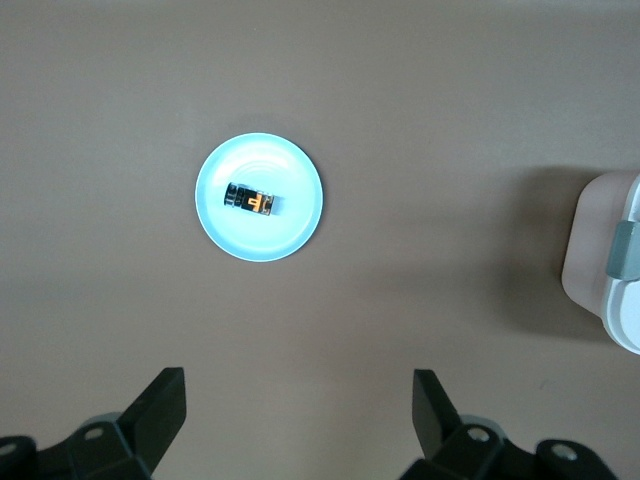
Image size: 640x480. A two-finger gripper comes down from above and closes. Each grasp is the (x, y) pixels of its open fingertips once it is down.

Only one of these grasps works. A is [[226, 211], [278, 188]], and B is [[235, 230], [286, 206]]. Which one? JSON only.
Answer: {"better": "A", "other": "slips"}

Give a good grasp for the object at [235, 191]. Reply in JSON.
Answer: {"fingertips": [[248, 215], [257, 183]]}

